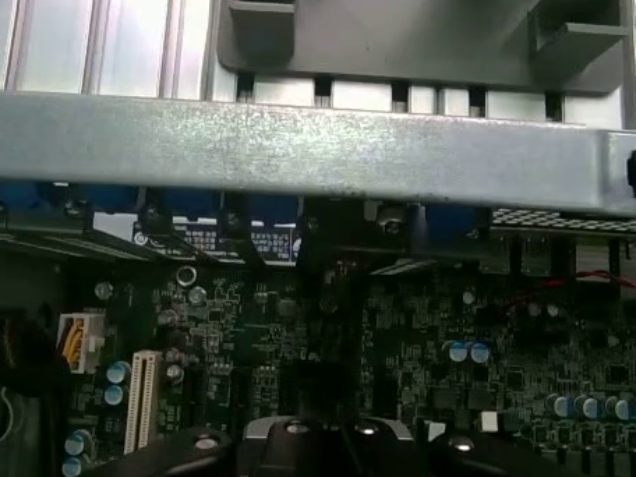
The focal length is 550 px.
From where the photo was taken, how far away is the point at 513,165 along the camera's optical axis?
0.102m

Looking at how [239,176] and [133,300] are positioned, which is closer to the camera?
[239,176]

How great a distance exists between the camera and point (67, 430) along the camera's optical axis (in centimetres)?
23.3

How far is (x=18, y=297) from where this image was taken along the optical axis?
0.659 feet

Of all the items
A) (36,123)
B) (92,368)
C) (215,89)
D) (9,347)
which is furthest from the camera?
(215,89)

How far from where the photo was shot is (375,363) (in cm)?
24.4

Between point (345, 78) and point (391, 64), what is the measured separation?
2.4 cm

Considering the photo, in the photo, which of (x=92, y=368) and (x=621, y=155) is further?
(x=92, y=368)

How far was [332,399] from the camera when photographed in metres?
0.240

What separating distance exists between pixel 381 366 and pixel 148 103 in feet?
0.580

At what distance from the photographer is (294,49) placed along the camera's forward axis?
276mm

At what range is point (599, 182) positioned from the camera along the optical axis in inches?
4.04

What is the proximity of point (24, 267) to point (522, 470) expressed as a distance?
183mm

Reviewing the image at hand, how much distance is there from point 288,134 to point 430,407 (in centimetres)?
17.8

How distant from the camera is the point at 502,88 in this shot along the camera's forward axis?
28.3 centimetres

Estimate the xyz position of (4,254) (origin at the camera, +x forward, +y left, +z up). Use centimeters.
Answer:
(18.8, 11.0, -0.6)

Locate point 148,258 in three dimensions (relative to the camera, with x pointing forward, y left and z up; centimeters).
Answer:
(22.9, 7.1, -0.8)
